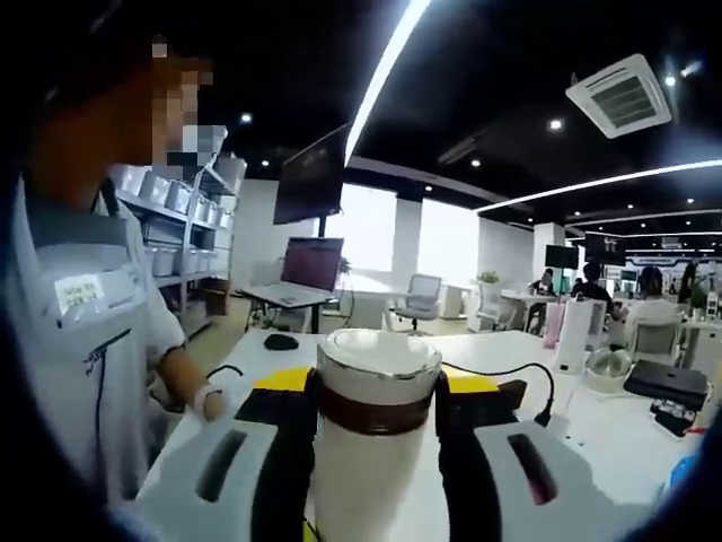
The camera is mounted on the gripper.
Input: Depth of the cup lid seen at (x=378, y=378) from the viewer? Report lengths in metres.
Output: 0.084 metres
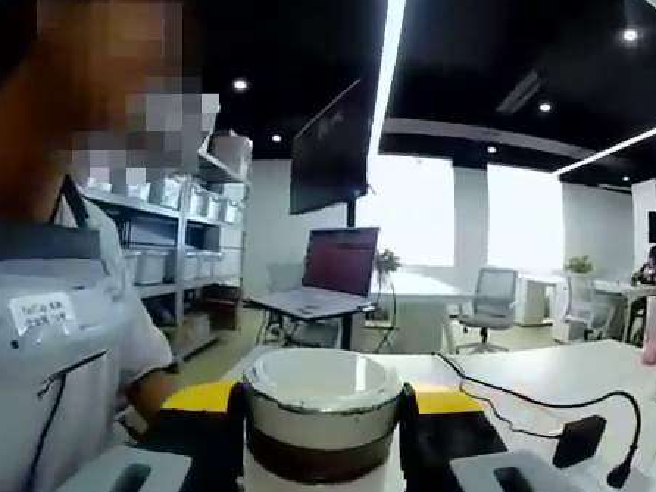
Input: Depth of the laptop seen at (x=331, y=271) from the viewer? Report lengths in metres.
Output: 1.058 metres
